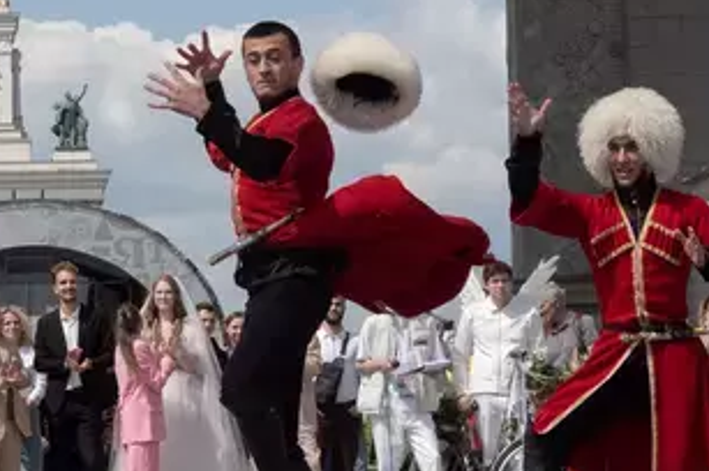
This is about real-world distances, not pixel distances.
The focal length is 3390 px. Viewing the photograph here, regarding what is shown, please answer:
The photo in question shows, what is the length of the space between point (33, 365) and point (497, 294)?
3.19m

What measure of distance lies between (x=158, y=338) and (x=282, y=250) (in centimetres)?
1069

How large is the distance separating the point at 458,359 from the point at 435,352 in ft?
0.76

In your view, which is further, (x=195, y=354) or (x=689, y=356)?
(x=195, y=354)

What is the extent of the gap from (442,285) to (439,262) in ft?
0.35

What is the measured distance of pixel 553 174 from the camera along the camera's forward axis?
119 feet

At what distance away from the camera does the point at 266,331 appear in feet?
39.9

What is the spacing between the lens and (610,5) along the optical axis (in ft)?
117

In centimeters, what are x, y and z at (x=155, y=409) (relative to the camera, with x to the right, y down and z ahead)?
(-133, 117, 2277)

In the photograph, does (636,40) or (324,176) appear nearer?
(324,176)

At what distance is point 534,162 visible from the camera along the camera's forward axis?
504 inches

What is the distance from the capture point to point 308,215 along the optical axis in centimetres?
1230

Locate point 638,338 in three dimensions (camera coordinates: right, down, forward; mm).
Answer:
(1096, 397, 13129)

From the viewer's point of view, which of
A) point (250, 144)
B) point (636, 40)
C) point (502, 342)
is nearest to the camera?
point (250, 144)

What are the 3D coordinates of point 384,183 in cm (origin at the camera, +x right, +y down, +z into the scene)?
(11, -19, 1257)

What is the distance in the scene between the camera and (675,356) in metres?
13.1

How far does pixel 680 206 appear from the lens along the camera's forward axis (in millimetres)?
13199

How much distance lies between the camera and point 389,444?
22.9 m

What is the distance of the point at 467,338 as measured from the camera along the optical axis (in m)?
22.9

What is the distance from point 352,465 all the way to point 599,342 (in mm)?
10860

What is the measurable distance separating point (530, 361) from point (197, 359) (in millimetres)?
2313

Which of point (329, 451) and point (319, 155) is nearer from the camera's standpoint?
point (319, 155)

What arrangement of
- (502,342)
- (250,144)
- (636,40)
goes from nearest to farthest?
(250,144), (502,342), (636,40)
